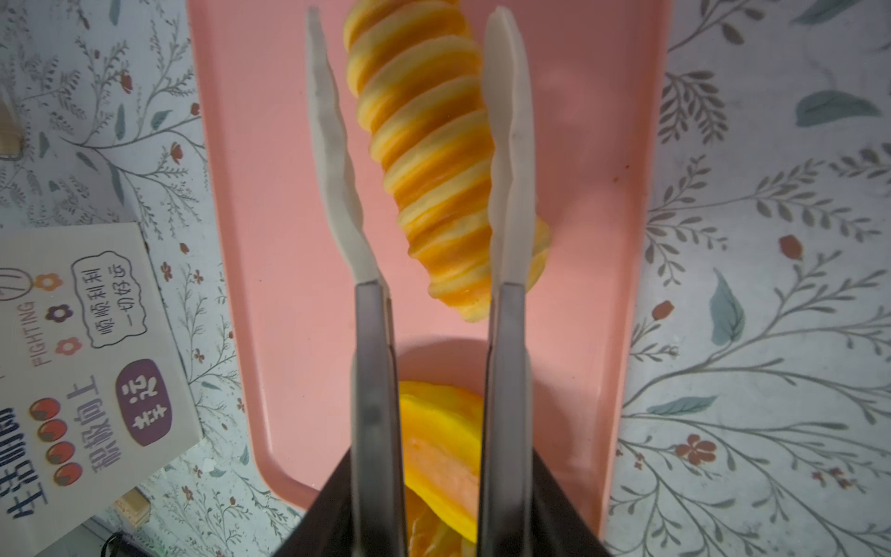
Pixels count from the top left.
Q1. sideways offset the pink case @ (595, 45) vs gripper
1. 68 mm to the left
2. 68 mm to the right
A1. 2

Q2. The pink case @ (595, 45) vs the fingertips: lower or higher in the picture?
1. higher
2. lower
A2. 1

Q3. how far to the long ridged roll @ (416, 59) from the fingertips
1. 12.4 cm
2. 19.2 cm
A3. 1

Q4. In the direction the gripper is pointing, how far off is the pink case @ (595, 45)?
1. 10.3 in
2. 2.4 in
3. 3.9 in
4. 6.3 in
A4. 3

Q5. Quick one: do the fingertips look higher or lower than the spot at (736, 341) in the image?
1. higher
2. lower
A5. 2

